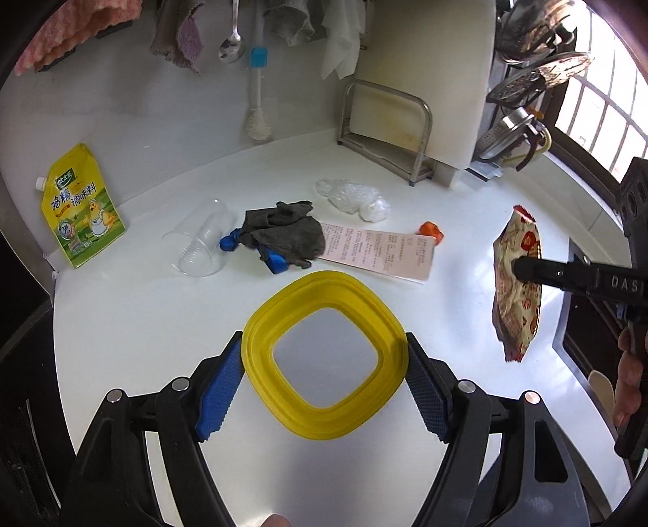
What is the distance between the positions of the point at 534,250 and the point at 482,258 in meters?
0.210

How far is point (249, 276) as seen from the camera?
11.11 inches

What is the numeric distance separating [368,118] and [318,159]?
5.44 inches

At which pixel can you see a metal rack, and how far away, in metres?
[389,134], 0.419 metres

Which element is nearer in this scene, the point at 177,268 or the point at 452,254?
the point at 177,268

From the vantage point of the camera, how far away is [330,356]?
0.756ft

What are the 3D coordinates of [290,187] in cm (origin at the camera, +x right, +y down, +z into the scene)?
(-5.6, -14.0, 40.2)

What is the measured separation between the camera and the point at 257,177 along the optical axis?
1.375ft

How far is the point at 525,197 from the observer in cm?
50.7

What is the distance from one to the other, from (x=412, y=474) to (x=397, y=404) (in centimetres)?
7.5

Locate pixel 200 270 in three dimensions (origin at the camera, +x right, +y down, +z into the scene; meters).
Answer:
(-0.153, -0.001, 0.282)

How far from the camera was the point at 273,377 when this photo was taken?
0.107m

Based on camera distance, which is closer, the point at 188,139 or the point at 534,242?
the point at 534,242

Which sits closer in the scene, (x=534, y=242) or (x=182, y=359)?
(x=534, y=242)

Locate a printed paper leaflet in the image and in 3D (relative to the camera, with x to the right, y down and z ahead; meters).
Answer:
(381, 249), at (0.071, -0.026, 0.300)

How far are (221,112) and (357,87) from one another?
28.0cm

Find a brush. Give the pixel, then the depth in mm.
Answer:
[257, 101], 354 mm

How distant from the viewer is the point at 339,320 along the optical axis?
25.5cm

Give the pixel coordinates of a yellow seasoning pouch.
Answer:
[81, 211]

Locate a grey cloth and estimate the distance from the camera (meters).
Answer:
[288,235], 0.271 meters

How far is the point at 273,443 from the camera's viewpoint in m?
0.174

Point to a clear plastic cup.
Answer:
(201,243)

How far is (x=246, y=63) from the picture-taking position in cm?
28.9
